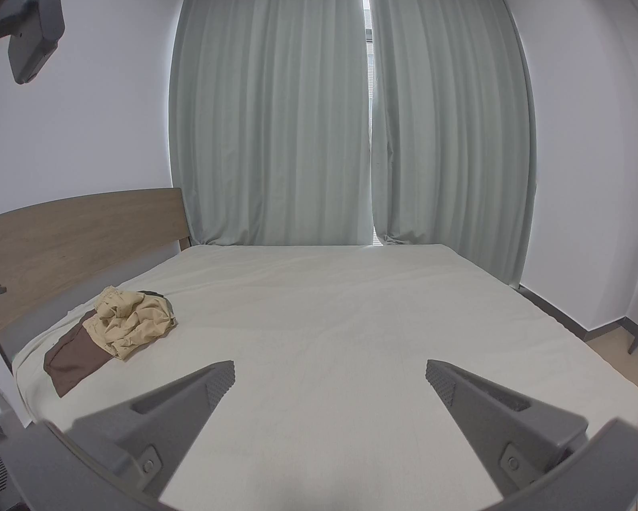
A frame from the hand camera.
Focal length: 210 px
Depth reading at the spot at x=388, y=145? Round it. Tell me briefly. Roughly 1.2 m.
what is distance of the spot at x=151, y=169 to the camera
Round it. Tell me briefly. I'd say 1.2 m.
Out of the spot at x=179, y=179 and the spot at x=299, y=302, which one is the farther away? Tell me briefly. It would be the spot at x=179, y=179.
The spot at x=180, y=335 vs the spot at x=197, y=175: is the first one nearer the camera? Answer yes or no. yes
Please determine how far apart the spot at x=299, y=302 and the spot at x=180, y=335 are. Round it. Tell me briefly. Around 0.4 m.
Looking at this photo, what's the depth of the spot at x=459, y=212? Round it. Tell me briefly. Maybe 1.3 m.
What's the length of the vector from the spot at x=388, y=145 to the spot at x=179, y=179? Round it. Tell me briefly. Roughly 1.5 m in a straight line.
